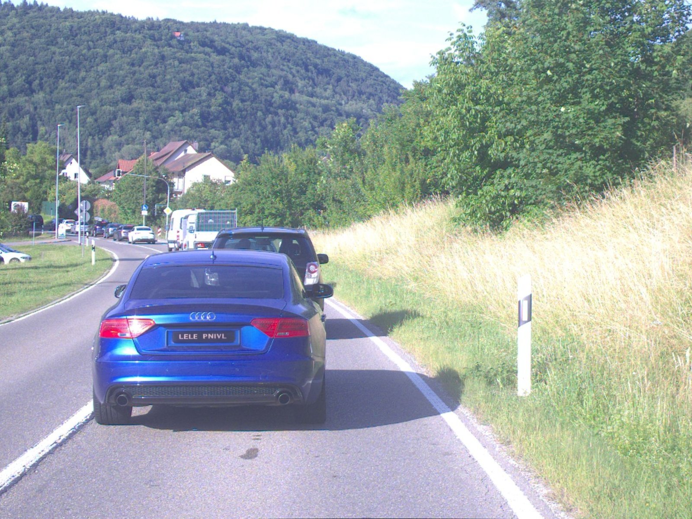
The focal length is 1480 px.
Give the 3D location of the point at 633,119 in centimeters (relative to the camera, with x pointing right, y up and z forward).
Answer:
(648, 314, 3331)

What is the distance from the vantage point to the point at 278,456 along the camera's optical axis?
10289 mm

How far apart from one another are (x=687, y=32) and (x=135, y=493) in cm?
2701

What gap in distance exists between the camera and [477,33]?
4180cm

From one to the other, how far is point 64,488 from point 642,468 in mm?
3538

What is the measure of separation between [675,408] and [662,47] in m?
25.2

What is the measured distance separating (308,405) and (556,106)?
23940 millimetres

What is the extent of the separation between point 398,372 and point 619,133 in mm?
17917

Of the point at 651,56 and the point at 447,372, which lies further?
the point at 651,56

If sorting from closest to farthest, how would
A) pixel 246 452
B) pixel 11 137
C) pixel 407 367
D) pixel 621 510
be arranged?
pixel 621 510 → pixel 246 452 → pixel 407 367 → pixel 11 137

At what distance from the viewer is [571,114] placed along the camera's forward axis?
3392 cm

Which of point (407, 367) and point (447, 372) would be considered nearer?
point (447, 372)

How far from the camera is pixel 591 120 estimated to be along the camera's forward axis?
3367cm

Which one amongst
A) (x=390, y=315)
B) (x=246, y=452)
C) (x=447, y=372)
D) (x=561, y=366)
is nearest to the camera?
(x=246, y=452)

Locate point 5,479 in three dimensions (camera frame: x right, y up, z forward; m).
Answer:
(-2.10, -1.35, 9.19)

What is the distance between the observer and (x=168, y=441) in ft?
36.2

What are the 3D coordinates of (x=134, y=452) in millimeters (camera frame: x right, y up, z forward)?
(-1495, -1350, 10497)

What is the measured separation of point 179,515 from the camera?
26.6 feet

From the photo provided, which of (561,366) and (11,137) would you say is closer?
(561,366)

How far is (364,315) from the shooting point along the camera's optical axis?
27262 millimetres

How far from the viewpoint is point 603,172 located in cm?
3392

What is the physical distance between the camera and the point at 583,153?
34599 mm

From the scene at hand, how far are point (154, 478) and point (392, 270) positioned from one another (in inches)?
1138
